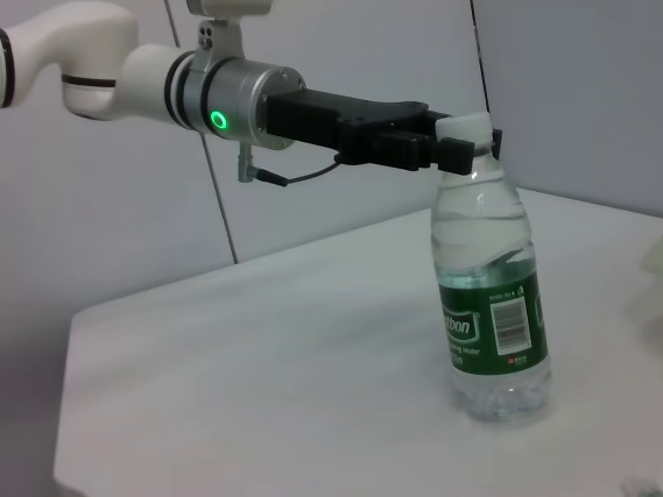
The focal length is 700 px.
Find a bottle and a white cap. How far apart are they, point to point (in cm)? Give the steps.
Bottle: at (482, 247), depth ≈ 39.2 cm
White cap: at (472, 127), depth ≈ 39.0 cm
Gap across the image ≈ 6.7 cm
Depth gap = 39.2 - 39.0 = 0.2 cm
Total distance = √(gap across the image² + depth gap²) = √(6.7² + 0.2²) = 6.7 cm
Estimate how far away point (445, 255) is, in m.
0.402
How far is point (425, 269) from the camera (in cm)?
73.7
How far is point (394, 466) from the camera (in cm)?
40.8
